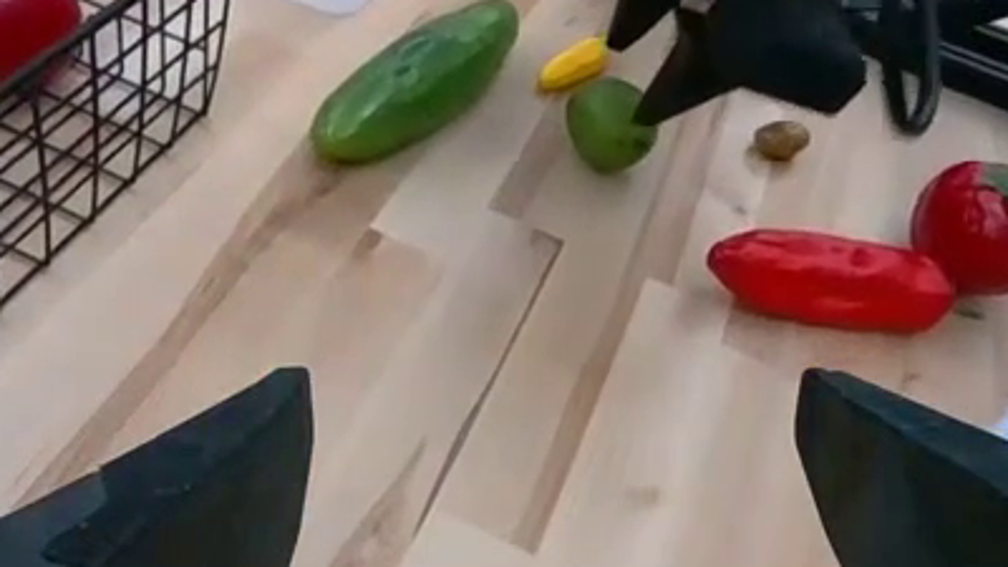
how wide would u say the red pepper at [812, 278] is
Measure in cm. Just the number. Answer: 4
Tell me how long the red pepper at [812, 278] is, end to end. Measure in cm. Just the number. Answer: 12
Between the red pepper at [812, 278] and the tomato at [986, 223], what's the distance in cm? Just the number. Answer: 9
